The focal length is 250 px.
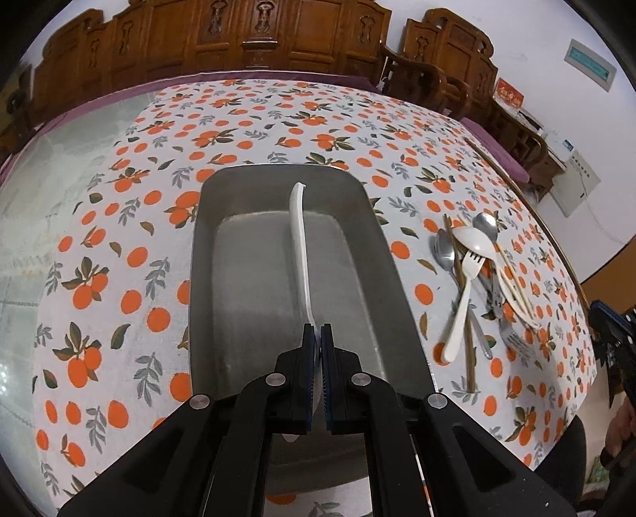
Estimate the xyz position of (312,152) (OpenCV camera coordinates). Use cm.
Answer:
(-0.7, -15.1, 28.7)

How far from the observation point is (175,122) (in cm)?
28.8

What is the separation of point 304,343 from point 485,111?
176.8 centimetres

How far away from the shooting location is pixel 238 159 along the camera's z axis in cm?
25.5

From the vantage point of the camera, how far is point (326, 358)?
9.6 cm

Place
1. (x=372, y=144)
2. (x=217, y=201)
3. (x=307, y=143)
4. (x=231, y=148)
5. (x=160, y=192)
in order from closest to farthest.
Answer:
(x=217, y=201) < (x=160, y=192) < (x=231, y=148) < (x=307, y=143) < (x=372, y=144)

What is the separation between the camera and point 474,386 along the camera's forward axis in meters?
0.168

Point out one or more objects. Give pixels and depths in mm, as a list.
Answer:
- white plastic spoon (300, 255): 144 mm
- grey metal tray (207, 255): 165 mm
- orange-print cloth (119, 255): 168 mm

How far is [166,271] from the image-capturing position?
0.171m

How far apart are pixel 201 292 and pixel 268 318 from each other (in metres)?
0.051

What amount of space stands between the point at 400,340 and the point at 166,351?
6.33 inches

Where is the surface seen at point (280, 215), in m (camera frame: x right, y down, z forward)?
(-0.033, -0.050, 0.218)

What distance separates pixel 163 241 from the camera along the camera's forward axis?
184mm

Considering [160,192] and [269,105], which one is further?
[269,105]

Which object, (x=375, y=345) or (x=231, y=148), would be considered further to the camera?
(x=231, y=148)

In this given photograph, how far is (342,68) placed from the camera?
0.873m

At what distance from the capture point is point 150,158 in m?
0.236

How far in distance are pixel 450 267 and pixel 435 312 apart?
62mm
